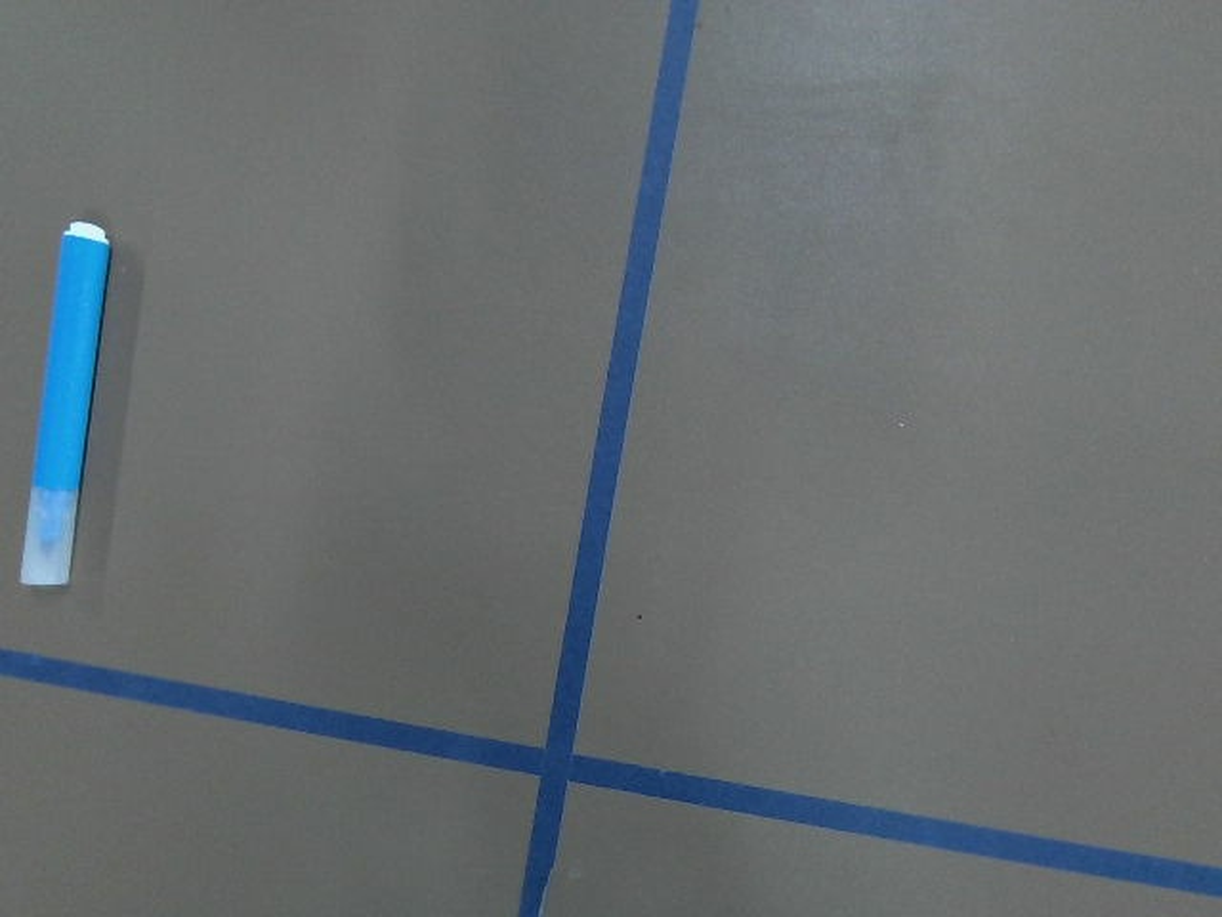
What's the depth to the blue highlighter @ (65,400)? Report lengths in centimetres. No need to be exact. 32cm
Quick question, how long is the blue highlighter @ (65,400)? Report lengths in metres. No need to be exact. 0.13m
